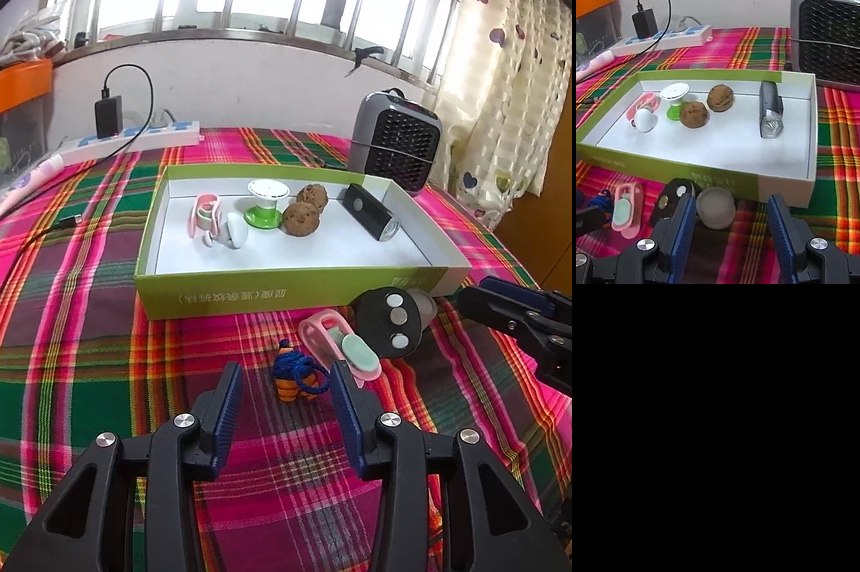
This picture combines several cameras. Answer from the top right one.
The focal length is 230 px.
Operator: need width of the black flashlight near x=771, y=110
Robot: 2.2 cm
